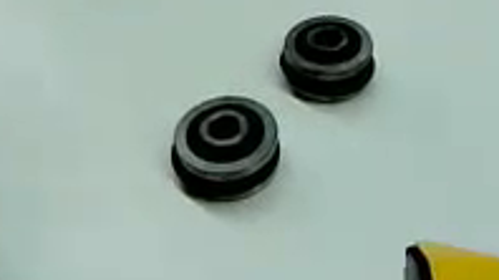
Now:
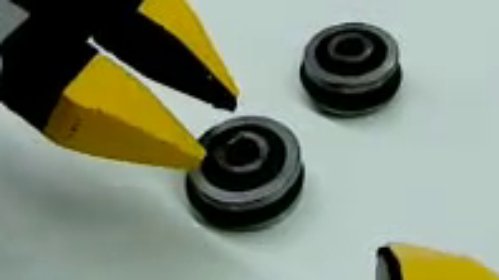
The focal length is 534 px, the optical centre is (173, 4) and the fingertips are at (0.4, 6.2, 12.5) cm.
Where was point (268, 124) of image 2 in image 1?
[248, 104]
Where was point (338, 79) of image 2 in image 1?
[316, 66]
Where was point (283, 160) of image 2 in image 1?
[261, 137]
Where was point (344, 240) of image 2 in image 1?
[322, 217]
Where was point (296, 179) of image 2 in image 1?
[273, 155]
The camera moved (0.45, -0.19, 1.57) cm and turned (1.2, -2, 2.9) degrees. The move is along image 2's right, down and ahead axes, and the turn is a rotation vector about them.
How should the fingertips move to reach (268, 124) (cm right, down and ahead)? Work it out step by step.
In image 1: (248, 104)
Lens distortion: too large to triangulate
Depth by eye ≈ 19.7 cm
Right of the camera ≈ 3.6 cm
Down from the camera ≈ 4.6 cm
From the fingertips = (right, down, depth) − fingertips = (3.6, 4.6, 19.7) − (0.4, 6.2, 12.5) = (3.2, -1.6, 7.2) cm
Would the fingertips close on that exact spot? no
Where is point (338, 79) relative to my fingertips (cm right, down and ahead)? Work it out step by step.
In image 1: (316, 66)
Lens distortion: small
Without the rotation = (316, 66) rotated by (-1.2, 2, -2.9) degrees = (340, 70)
Parallax in y = 70 − 79 = -9 px, too small to triangulate
Depth by eye ≈ 20.9 cm
Right of the camera ≈ 6.7 cm
Down from the camera ≈ 3.1 cm
From the fingertips = (right, down, depth) − fingertips = (6.7, 3.1, 20.9) − (0.4, 6.2, 12.5) = (6.3, -3.1, 8.4) cm
Would the fingertips close on that exact spot? no
